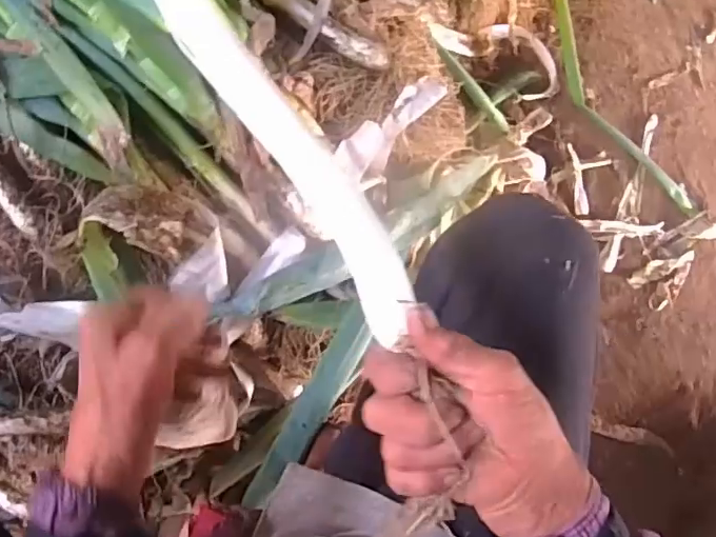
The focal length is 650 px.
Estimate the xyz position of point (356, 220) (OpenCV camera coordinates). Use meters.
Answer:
(-0.001, -0.025, 0.342)

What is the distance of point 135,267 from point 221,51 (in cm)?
33.9

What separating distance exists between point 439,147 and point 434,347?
1.280ft

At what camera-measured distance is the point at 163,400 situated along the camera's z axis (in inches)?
12.74

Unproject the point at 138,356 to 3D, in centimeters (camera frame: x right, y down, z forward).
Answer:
(-11.1, 4.5, 31.5)

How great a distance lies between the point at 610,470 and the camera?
851mm

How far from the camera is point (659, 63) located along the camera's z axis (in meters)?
1.101

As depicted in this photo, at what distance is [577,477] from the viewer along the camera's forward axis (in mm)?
329

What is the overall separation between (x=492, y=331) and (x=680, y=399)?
65.0cm

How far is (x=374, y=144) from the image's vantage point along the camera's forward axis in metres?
0.652

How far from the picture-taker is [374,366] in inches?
12.72

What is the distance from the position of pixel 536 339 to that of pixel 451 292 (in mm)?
71

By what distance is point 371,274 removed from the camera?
33.7 centimetres

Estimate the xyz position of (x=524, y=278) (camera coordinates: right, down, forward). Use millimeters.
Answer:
(115, 7, 439)

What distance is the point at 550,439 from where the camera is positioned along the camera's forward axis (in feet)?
1.051

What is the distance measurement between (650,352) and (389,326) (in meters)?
0.737

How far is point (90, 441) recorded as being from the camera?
11.61 inches
